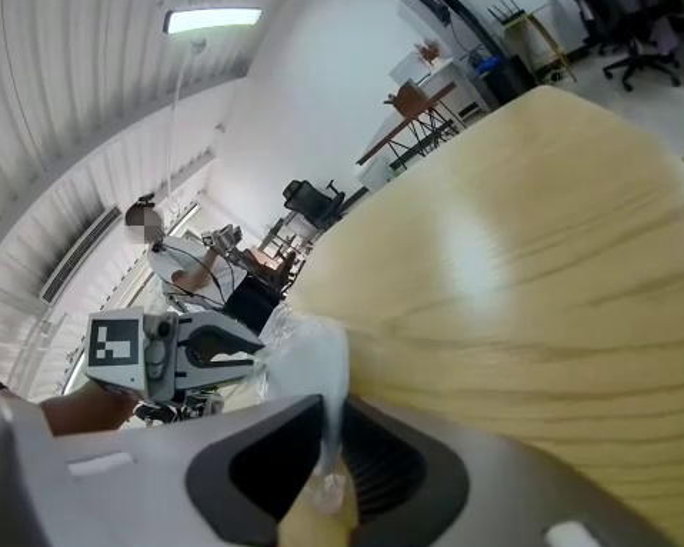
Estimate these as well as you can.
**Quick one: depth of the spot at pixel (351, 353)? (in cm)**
19.9

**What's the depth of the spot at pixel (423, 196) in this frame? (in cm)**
28.5

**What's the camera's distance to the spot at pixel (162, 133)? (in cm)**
224.1

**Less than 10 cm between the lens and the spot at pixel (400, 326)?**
nope

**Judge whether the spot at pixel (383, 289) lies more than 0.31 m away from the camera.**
nope

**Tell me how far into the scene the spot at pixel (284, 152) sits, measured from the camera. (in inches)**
140.1

